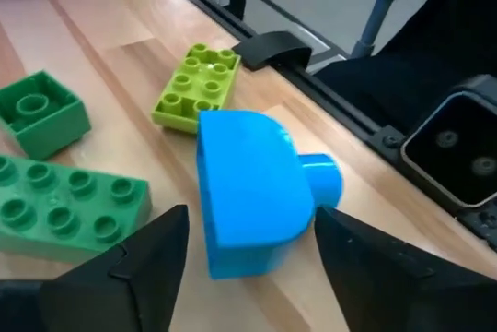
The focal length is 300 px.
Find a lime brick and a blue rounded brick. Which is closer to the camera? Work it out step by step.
Lime brick: at (197, 83), depth ≈ 16.1 cm
Blue rounded brick: at (254, 194), depth ≈ 10.3 cm
Compare the depths: 10.3 < 16.1
Answer: blue rounded brick
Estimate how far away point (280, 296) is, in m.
0.12
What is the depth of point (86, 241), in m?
0.10
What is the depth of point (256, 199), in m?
0.10
